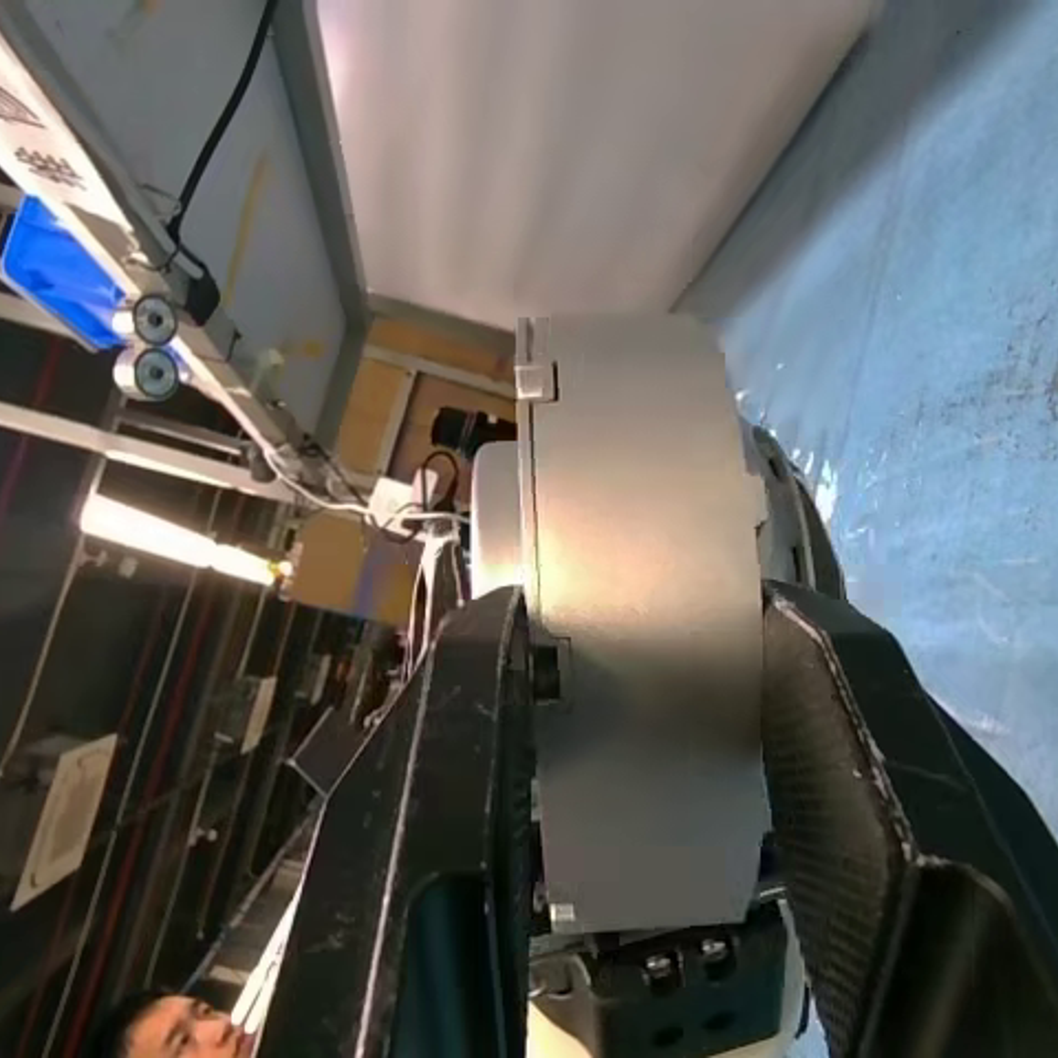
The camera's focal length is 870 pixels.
The longest visible dimension of the thick grey drum is 2.9 inches.
The breadth of the thick grey drum is about 0.9 inches.
